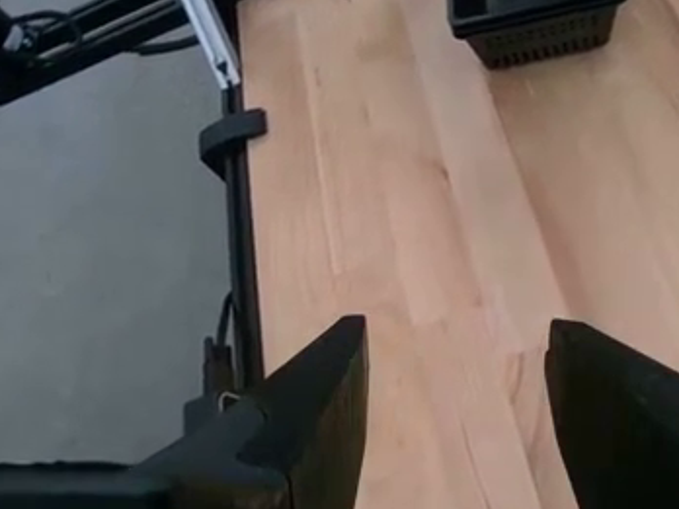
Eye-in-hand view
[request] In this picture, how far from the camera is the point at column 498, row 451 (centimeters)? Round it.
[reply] 34 centimeters.
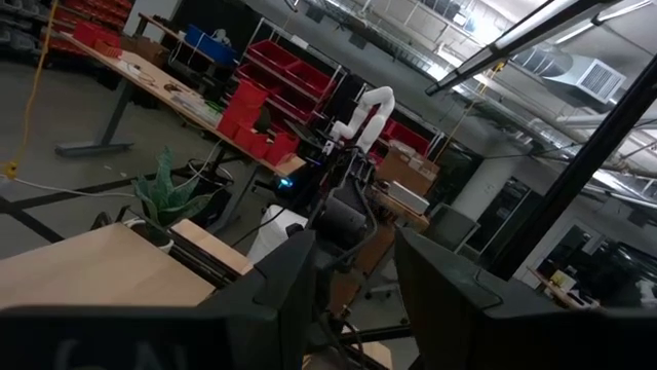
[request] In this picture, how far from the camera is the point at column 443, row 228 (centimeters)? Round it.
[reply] 305 centimeters.
